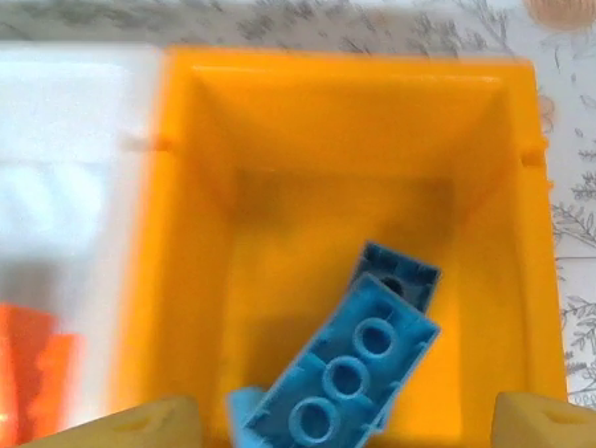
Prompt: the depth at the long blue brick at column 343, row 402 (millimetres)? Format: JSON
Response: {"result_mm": 157}

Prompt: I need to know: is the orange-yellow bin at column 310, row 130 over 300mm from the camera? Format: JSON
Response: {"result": false}

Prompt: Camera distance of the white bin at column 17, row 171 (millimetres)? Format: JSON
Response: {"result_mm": 249}

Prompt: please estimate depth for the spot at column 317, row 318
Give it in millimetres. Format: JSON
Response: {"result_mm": 215}

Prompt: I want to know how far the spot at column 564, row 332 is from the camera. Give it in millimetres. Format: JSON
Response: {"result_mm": 208}

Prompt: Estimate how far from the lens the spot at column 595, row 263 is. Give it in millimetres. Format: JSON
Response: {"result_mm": 215}

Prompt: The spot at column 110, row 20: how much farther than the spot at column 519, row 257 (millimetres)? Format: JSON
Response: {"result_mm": 128}

